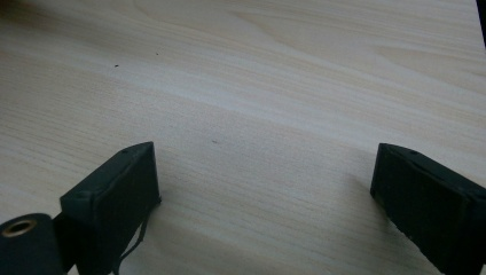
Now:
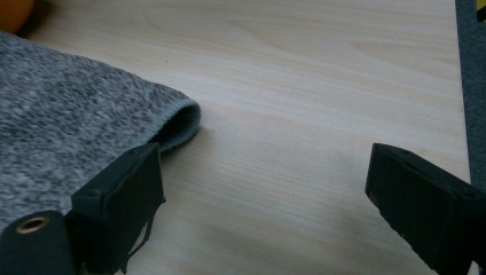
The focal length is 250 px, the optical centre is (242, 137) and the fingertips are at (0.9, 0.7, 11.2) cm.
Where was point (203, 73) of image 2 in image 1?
[202, 70]
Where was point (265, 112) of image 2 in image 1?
[278, 122]
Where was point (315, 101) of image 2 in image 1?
[336, 111]
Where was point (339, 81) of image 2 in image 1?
[362, 90]
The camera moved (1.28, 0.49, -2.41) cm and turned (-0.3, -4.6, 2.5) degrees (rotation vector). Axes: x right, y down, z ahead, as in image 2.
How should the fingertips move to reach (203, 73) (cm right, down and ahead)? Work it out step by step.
In image 1: (202, 70)
Lens distortion: small
Corrected for the turn = (202, 70) rotated by (0.3, 4.6, -2.5) degrees = (219, 71)
Shift in x = 219 - 203 = 16 px
Pixels from centre = 219 - 242 = -23 px
Depth = (focal length · move right - pixels from centre · move ahead) / shift = (250 · 1.28 - (-23) · (-2.41)) / 16 = (320 - 55.43) / 16 = 264.57 / 16 = 16.5 cm
Right of the camera = (x - centre x) · depth / focal length = (203 - 242) · 16.5 / 250 = -2.6 cm
Down from the camera = (y - centre y) · depth / focal length = (73 - 137) · 16.5 / 250 = -4.2 cm
Offset = (right, down, depth) - fingertips = (-2.6, -4.2, 16.5) - (0.9, 0.7, 11.2) = (-3.5, -4.9, 5.3) cm
If I closed now, would that point be between the fingertips? no
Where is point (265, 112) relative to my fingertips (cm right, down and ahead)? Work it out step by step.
In image 1: (278, 122)
Lens distortion: small
Corrected for the turn = (278, 122) rotated by (0.3, 4.6, -2.5) degrees = (298, 118)
Shift in x = 298 - 265 = 33 px
Pixels from centre = 298 - 242 = 56 px
Depth = (focal length · move right - pixels from centre · move ahead) / shift = (250 · 1.28 - 56 · (-2.41)) / 33 = (320 - (-134.96)) / 33 = 454.96 / 33 = 13.8 cm
Right of the camera = (x - centre x) · depth / focal length = (265 - 242) · 13.8 / 250 = 1.3 cm
Down from the camera = (y - centre y) · depth / focal length = (112 - 137) · 13.8 / 250 = -1.4 cm
Offset = (right, down, depth) - fingertips = (1.3, -1.4, 13.8) - (0.9, 0.7, 11.2) = (0.4, -2.1, 2.6) cm
If I closed now, would that point be between the fingertips? no
